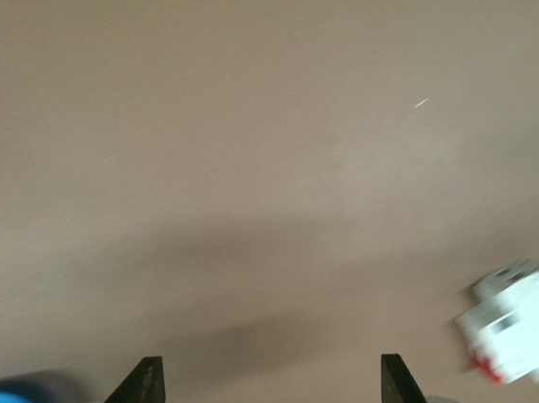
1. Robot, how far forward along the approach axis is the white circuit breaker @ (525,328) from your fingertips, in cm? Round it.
9 centimetres
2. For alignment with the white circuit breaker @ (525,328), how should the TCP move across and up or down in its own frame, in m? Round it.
right: 0.17 metres, down: 0.02 metres
